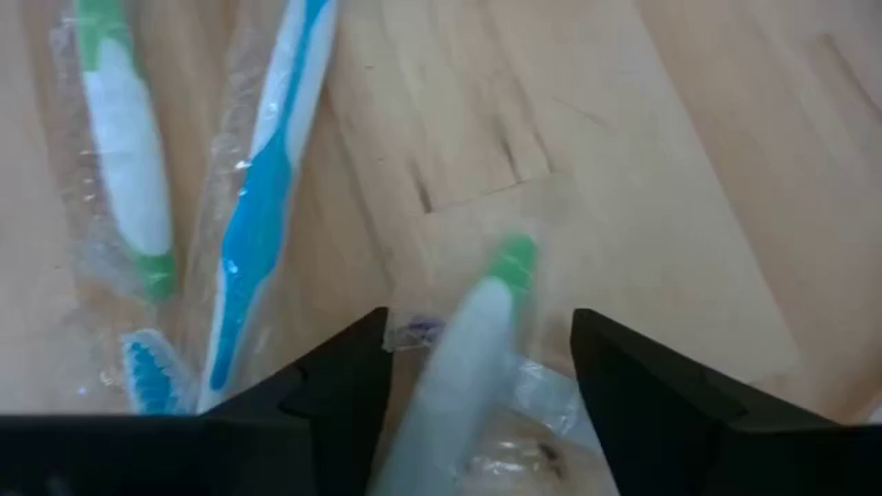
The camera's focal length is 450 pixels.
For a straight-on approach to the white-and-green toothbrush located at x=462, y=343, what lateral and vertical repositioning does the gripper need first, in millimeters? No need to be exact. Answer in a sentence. Before approaching the white-and-green toothbrush located at x=462, y=343, the arm must first move 6 millimetres to the left and 3 millimetres down.
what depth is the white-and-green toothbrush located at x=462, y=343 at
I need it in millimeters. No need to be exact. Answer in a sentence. Looking through the camera, the white-and-green toothbrush located at x=462, y=343 is about 108 millimetres away.
